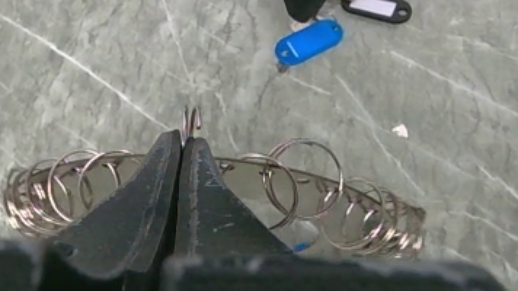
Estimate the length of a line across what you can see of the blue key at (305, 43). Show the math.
Actual span ≈ 5.0 cm
Endpoints: (276, 58), (341, 26)
Span in pixels = √((341 - 276)² + (58 - 26)²) = 72 px
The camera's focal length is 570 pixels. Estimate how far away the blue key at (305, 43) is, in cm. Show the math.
Distance = focal length · actual span / span in pixels = 570 · 5.0 / 72 = 39.6 cm
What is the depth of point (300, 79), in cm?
38.1
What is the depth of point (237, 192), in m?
0.348
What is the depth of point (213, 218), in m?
0.091
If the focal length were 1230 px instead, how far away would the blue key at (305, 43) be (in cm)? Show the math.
Distance = focal length · actual span / span in pixels = 1230 · 5.0 / 72 = 85.4 cm
